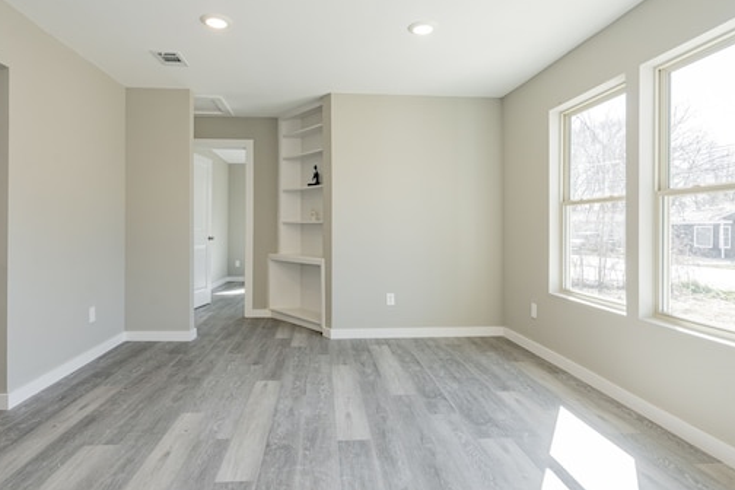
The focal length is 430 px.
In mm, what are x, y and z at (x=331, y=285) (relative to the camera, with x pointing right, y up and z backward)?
(-360, -392, -4228)

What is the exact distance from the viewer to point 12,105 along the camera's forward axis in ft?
8.19

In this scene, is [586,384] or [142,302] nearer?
[586,384]

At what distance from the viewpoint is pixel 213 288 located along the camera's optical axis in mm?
7464

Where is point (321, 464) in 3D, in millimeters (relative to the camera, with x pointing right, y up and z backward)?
(-212, -992, -1960)

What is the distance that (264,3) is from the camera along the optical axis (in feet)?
8.07

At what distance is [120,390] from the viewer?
2.81 meters

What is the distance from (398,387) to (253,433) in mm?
1068

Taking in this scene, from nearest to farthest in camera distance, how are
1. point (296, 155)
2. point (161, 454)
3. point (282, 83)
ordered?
1. point (161, 454)
2. point (282, 83)
3. point (296, 155)

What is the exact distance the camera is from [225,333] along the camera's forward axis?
4.38 m

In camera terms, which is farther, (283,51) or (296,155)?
(296,155)

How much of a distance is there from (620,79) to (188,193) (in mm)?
3605

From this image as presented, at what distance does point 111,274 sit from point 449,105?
3592 millimetres

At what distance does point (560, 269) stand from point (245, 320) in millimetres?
3397

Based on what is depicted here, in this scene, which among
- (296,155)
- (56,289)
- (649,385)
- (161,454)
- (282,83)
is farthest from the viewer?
(296,155)

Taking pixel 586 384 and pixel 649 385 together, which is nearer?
pixel 649 385

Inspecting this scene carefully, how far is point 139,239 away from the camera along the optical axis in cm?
400

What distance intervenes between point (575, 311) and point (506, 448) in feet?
4.87

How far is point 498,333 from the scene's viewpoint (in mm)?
4398

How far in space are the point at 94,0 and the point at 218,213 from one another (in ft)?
18.5

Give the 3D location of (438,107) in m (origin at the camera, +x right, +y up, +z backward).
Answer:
(0.71, 1.40, -4.29)

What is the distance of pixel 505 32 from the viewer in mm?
2883

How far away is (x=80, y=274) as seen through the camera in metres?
3.27
